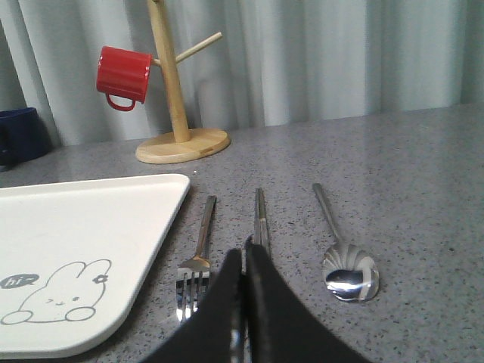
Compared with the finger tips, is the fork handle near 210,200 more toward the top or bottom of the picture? The fork handle near 210,200 is nearer the top of the picture than the finger tips.
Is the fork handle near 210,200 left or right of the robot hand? I'd say left.
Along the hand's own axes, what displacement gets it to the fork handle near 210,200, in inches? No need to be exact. It's 1 inch left, 4 inches down and 10 inches forward in the gripper's frame.
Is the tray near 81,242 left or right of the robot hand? I'd say left.
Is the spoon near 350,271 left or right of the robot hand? I'd say right.
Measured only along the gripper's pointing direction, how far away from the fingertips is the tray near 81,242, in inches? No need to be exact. About 8 inches, forward only.
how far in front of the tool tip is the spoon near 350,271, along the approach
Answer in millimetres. About 115 millimetres.
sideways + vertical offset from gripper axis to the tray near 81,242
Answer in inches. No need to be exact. The alignment correction needed for the tray near 81,242 in gripper coordinates is 6 inches left and 4 inches down.
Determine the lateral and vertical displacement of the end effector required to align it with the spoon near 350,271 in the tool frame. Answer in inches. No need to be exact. The alignment correction needed for the spoon near 350,271 in the gripper's own frame is 3 inches right and 3 inches down.
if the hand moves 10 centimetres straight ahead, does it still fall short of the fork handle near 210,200 yep
